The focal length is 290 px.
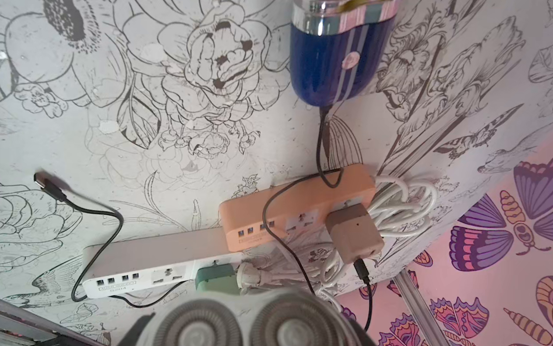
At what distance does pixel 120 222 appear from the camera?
254mm

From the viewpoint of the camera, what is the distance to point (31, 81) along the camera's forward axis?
0.467ft

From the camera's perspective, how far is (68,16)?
0.128 metres

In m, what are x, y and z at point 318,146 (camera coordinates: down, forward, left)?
(-0.022, 0.267, -0.036)

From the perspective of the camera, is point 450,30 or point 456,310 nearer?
point 450,30

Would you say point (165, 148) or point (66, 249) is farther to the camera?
point (66, 249)

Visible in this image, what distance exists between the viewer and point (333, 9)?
0.461 feet

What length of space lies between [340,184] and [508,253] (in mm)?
474

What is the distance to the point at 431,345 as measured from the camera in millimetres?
814

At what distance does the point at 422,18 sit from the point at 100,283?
33.1 centimetres

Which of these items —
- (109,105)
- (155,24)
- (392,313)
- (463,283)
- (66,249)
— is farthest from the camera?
(392,313)

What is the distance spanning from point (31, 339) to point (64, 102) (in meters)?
0.408

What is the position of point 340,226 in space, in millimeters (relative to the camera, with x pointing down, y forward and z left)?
(50, 306, -63)

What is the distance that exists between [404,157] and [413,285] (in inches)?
25.56

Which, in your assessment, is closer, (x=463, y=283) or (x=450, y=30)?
(x=450, y=30)

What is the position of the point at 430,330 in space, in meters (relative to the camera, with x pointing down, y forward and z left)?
(0.386, 0.819, -0.398)

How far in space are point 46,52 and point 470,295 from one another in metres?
0.832

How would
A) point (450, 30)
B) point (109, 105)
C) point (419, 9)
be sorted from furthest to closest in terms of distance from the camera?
1. point (450, 30)
2. point (419, 9)
3. point (109, 105)

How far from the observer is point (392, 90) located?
0.825ft

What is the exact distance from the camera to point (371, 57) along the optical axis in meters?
0.171

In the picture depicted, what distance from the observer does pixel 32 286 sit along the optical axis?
11.28 inches

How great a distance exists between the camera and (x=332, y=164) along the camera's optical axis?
30.5 cm

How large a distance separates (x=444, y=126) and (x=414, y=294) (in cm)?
67.9
